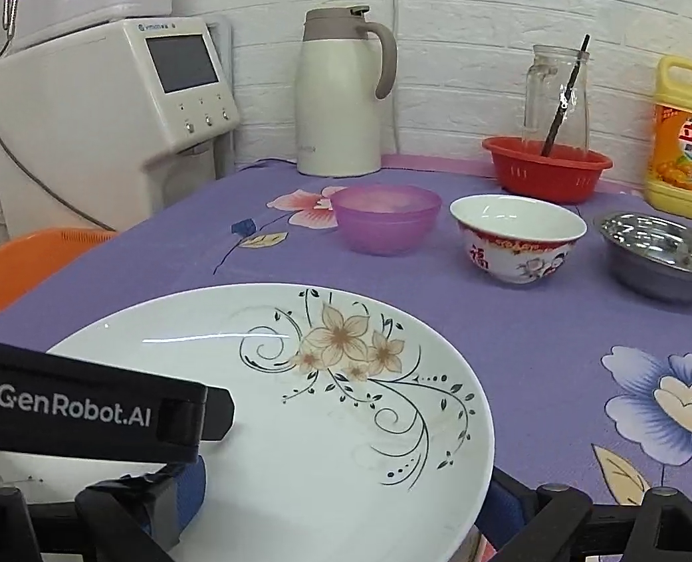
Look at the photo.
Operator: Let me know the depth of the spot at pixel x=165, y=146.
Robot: Seen from the camera, the spot at pixel x=165, y=146 lies at a depth of 66.4 centimetres.
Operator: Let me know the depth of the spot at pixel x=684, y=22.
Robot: Seen from the camera, the spot at pixel x=684, y=22 lies at a depth of 57.1 centimetres.
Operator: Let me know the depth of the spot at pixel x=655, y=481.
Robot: Seen from the camera, the spot at pixel x=655, y=481 lies at a depth of 19.1 centimetres.
